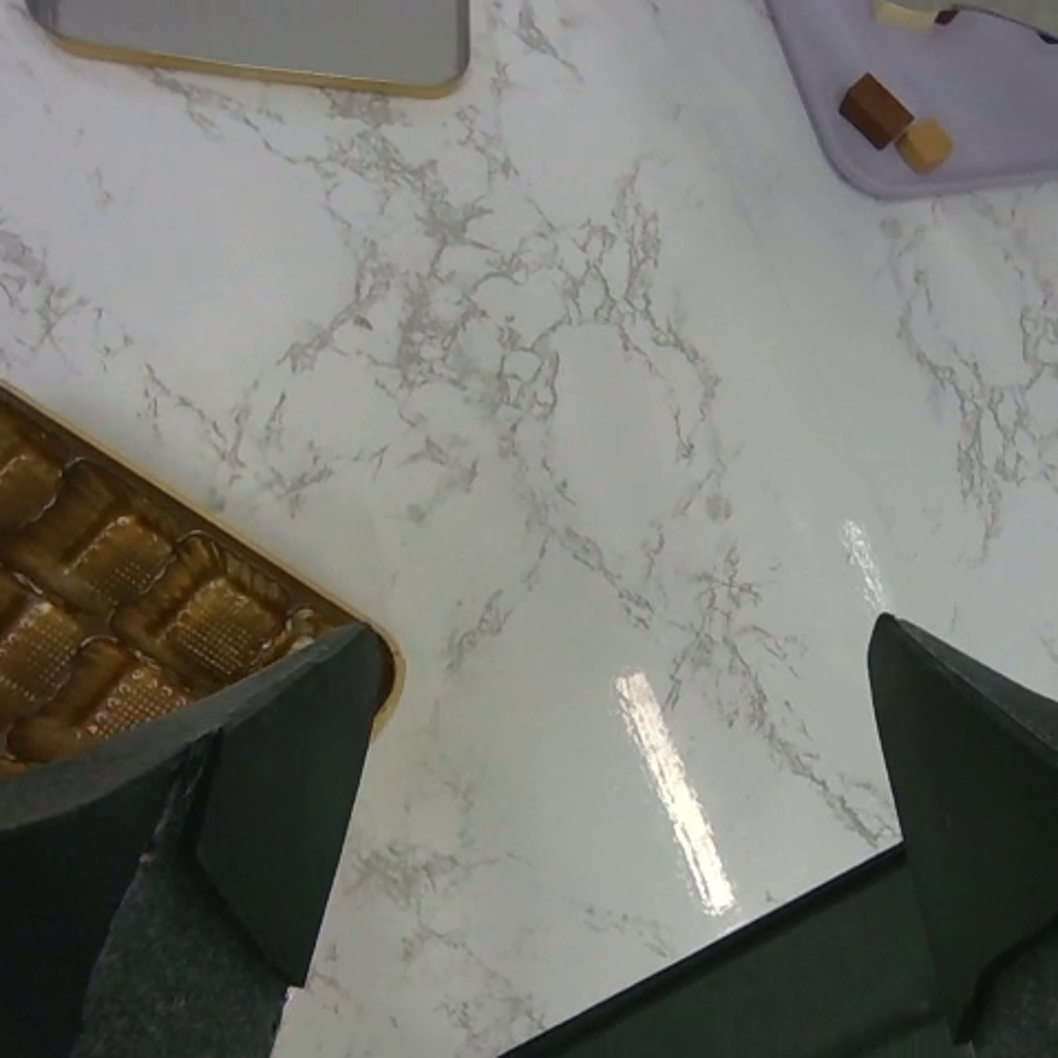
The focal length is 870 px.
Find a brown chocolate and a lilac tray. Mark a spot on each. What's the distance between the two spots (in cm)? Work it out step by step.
Brown chocolate: pixel (877, 115), depth ≈ 45.7 cm
Lilac tray: pixel (1030, 109), depth ≈ 50.9 cm
Offset across the image ≈ 11.0 cm
Depth offset = 50.9 - 45.7 = 5.2 cm
Total distance = √(offset across the image² + depth offset²) = √(11.0² + 5.2²) = 12.2 cm
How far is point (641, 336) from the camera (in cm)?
40.7
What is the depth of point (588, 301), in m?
0.405
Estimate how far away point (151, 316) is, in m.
0.351
